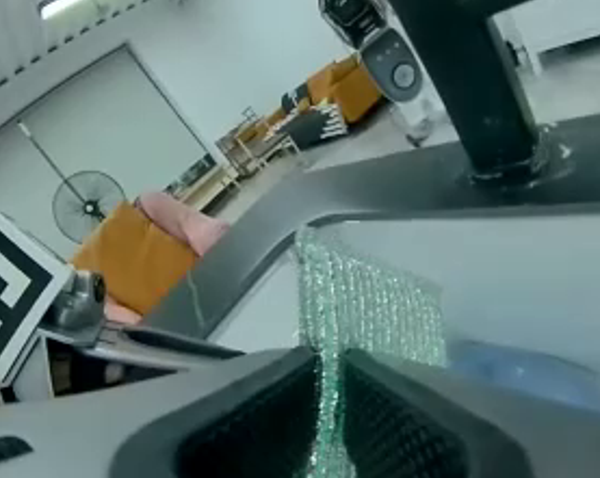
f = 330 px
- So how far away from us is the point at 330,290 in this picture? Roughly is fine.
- 0.12 m.
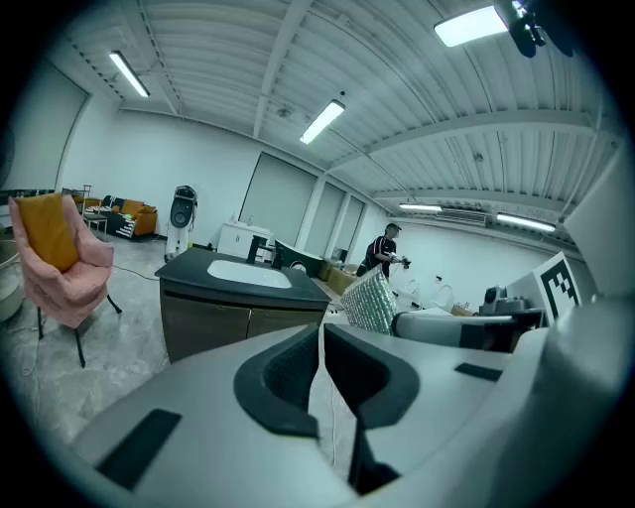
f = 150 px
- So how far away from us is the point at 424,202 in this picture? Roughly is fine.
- 3.43 m.
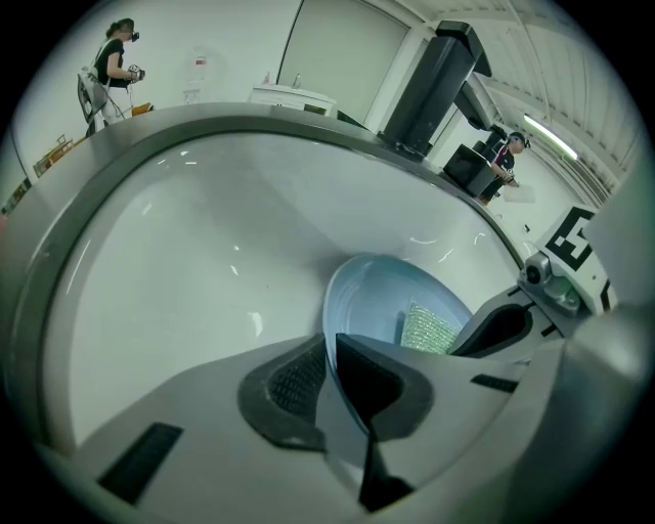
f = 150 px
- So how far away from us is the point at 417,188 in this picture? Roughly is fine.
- 0.16 m.
